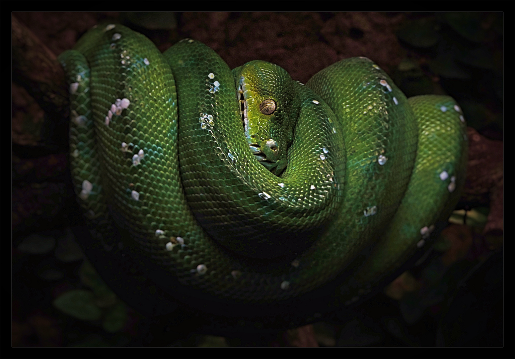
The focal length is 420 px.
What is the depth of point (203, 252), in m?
0.235
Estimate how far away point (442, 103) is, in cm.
28.8
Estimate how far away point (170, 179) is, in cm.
23.0
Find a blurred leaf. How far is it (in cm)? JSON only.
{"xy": [153, 20], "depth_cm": 25.2}
